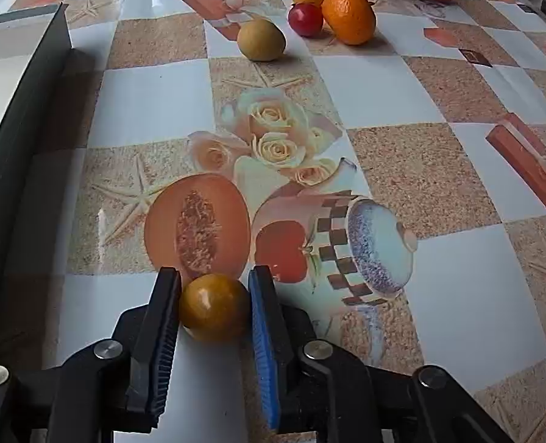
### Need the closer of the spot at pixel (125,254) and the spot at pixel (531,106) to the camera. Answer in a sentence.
It looks like the spot at pixel (125,254) is nearer.

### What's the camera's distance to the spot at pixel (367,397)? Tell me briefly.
7 cm, roughly.

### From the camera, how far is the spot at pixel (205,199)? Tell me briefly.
Close to 15 cm.

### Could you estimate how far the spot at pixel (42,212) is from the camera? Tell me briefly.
About 14 cm from the camera.

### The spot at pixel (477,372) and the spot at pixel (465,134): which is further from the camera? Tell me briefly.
The spot at pixel (465,134), by depth.

